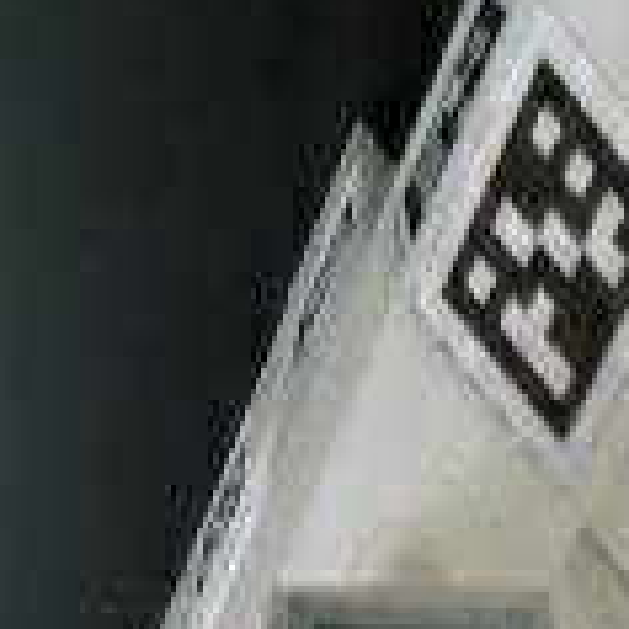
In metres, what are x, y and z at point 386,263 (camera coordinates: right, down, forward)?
(0.010, -0.004, 0.113)

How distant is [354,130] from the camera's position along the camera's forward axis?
19.9cm

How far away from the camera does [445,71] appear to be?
12.6cm

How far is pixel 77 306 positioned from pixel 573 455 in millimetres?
138

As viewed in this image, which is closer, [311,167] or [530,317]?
[530,317]

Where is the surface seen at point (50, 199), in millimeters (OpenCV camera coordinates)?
(-63, -15, 204)

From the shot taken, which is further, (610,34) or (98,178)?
(98,178)

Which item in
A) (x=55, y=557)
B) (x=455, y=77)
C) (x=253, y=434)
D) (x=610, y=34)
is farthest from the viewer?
(x=55, y=557)

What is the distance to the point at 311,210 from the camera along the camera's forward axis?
0.203m

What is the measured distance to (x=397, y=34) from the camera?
19.6 cm

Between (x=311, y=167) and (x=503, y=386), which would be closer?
(x=503, y=386)

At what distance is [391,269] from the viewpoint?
0.108m

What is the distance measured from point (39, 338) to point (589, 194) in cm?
14.9

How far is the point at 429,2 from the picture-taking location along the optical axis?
0.195 m

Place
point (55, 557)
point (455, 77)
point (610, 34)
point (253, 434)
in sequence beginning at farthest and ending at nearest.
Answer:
point (55, 557)
point (253, 434)
point (455, 77)
point (610, 34)

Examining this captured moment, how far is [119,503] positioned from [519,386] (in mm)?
137

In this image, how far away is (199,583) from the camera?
196 mm

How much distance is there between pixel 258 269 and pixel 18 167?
58 mm

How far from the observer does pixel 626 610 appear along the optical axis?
11.7 centimetres

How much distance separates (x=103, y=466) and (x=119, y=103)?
5.2cm

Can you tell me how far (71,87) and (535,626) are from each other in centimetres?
14.9

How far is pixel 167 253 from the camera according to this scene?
0.674 feet

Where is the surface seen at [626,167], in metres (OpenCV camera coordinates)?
(0.037, -0.010, 0.099)
